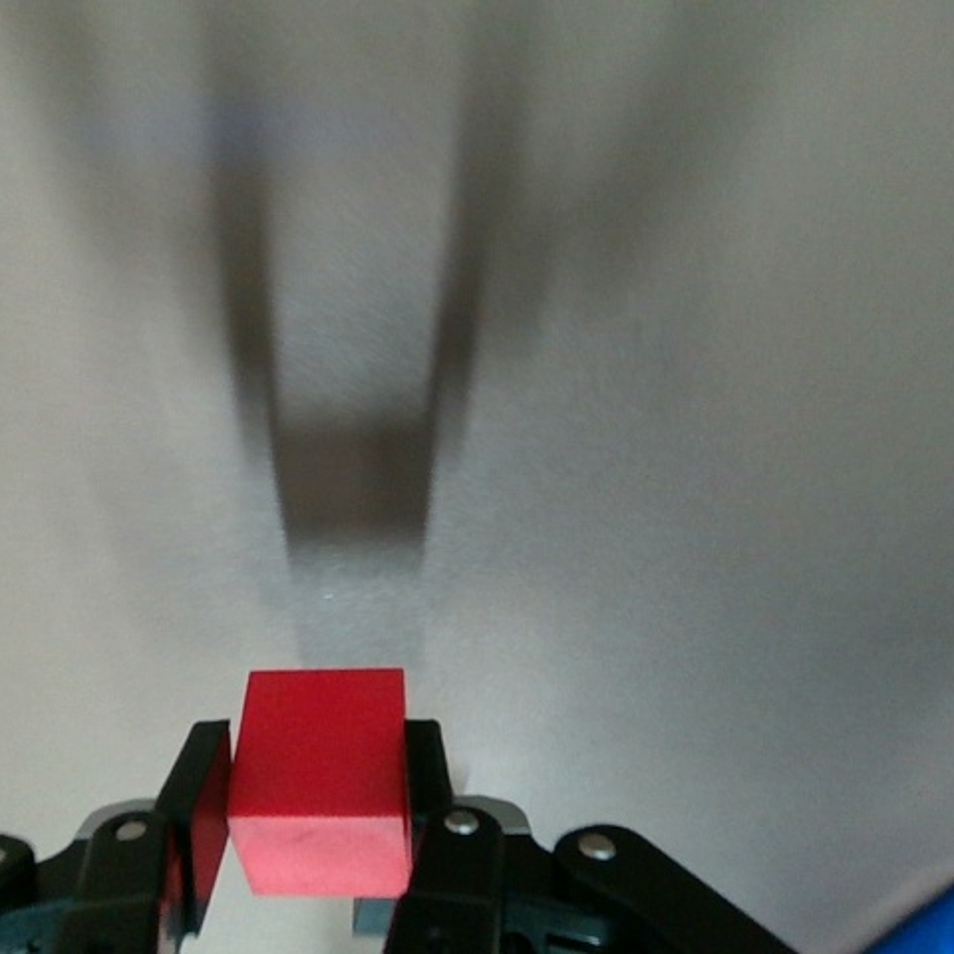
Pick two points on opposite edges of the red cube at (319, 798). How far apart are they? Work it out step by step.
Actual span ~ 4.5 cm
Opposite edges: (319, 670), (319, 895)
Span in pixels = 895 - 670 = 225 px
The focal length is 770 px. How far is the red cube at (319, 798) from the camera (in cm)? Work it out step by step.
Depth = focal length * actual span / span in pixels = 770 * 4.5 / 225 = 15.4 cm
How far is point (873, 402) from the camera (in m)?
0.17
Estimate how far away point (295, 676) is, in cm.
16.8
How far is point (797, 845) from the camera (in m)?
0.30
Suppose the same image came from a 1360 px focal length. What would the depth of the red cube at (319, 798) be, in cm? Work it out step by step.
Depth = focal length * actual span / span in pixels = 1360 * 4.5 / 225 = 27.2 cm
